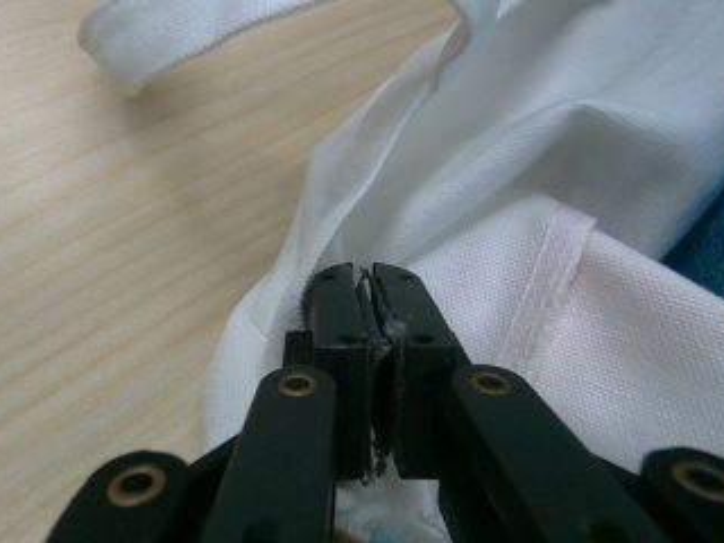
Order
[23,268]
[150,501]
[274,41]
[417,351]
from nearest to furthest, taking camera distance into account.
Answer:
[150,501] → [417,351] → [23,268] → [274,41]

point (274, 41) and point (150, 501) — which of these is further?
point (274, 41)

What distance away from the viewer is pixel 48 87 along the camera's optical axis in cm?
16.5

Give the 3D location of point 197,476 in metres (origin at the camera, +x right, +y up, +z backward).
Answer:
(-0.021, -0.026, -0.060)

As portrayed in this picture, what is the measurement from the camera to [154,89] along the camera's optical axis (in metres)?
0.173

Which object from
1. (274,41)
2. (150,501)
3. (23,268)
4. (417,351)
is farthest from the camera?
(274,41)

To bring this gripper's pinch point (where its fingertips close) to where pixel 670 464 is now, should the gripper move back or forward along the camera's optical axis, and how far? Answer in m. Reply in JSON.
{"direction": "back", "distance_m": 0.053}

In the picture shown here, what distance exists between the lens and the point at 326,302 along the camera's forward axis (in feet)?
0.303

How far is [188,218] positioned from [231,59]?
76 millimetres

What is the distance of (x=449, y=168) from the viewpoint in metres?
0.135

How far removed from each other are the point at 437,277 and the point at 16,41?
0.179 meters

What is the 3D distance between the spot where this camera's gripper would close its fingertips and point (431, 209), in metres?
0.032

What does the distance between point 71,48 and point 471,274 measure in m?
0.168

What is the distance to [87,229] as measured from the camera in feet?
0.457

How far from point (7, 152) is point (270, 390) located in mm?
139

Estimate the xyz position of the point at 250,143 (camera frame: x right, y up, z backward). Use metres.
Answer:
(-0.039, 0.044, -0.168)

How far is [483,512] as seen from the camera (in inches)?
2.67

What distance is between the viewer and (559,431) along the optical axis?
0.063m

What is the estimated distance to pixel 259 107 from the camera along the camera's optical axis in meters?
0.177

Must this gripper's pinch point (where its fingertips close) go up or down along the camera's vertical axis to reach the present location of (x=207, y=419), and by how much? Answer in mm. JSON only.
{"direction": "down", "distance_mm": 28}

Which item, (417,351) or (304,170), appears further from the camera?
(304,170)

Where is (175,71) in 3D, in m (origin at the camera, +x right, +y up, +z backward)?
(-0.070, 0.075, -0.179)

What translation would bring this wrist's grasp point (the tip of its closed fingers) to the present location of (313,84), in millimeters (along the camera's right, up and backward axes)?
(-20, 80, -76)

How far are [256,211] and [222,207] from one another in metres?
0.011

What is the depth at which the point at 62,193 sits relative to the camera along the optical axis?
144mm

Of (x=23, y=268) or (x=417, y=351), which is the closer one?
(x=417, y=351)

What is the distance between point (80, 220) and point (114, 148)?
0.099 ft
